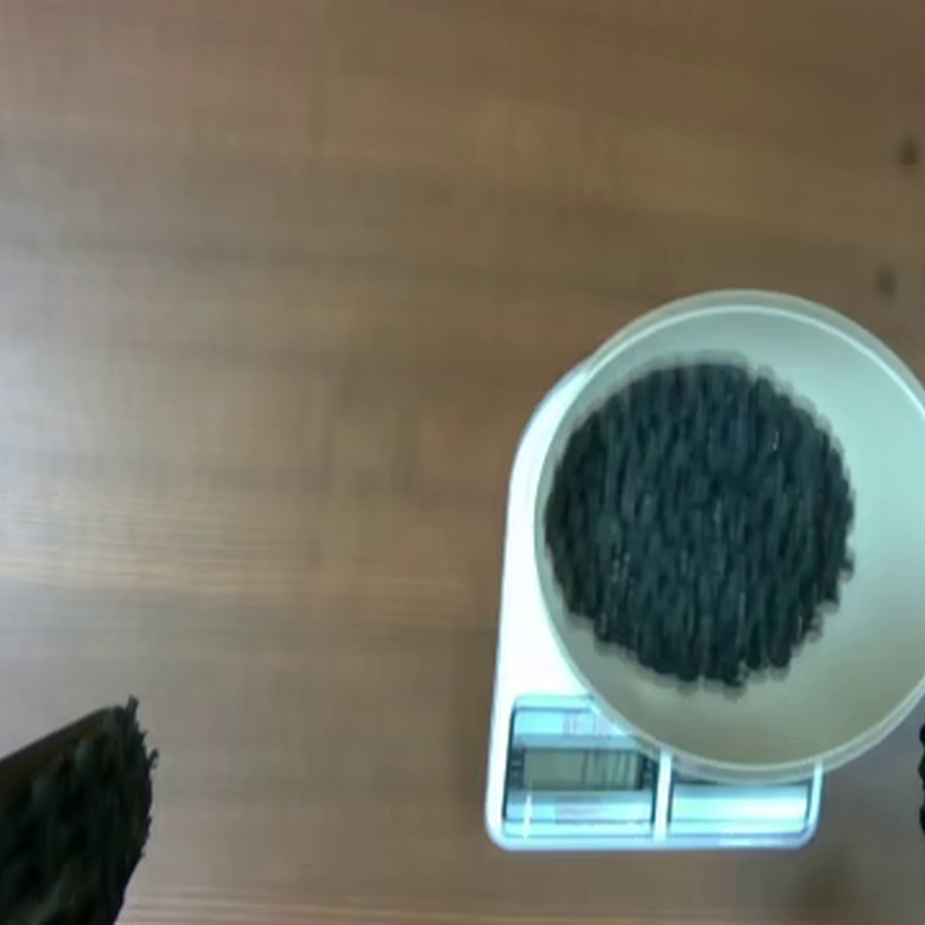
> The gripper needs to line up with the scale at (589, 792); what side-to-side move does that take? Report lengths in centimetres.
1.5 cm right or so.
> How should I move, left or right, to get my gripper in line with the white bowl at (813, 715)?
For the white bowl, it's right.
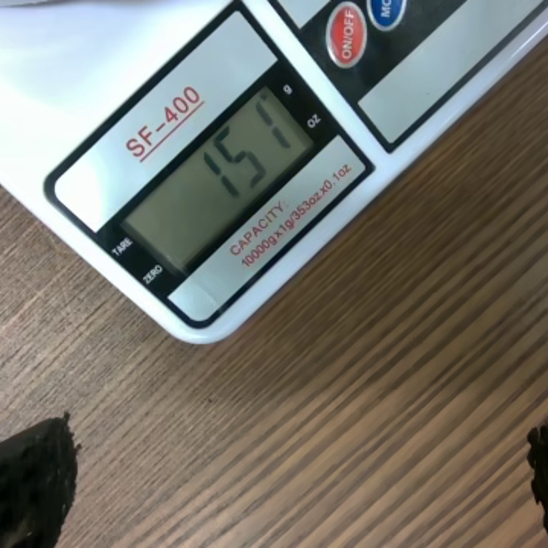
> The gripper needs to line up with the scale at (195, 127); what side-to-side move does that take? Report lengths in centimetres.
3.0 cm left or so.
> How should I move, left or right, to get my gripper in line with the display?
For the display, it's left.
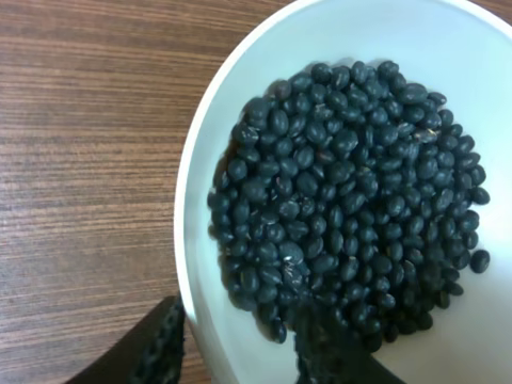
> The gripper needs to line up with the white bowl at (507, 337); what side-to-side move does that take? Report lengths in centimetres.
10.5 cm right or so.
